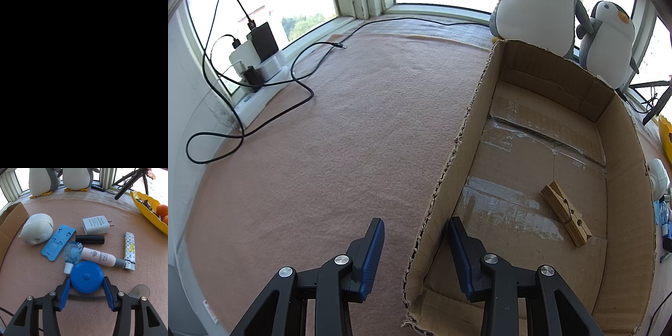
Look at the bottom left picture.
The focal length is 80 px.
Input: Where along the depth axis is the blue round case located at (x=87, y=277), counting from the camera? Measure in millimeters. Return JSON.
Output: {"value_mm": 109}
Input: Give the 3D distance separating the pink tube located at (x=98, y=257) and the blue round case located at (x=87, y=277). Measure in millimeters. Return JSON.
Output: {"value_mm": 33}
Input: Give me the depth of the spot at pixel (x=80, y=211). Measure in millimeters. Return JSON.
Output: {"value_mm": 192}
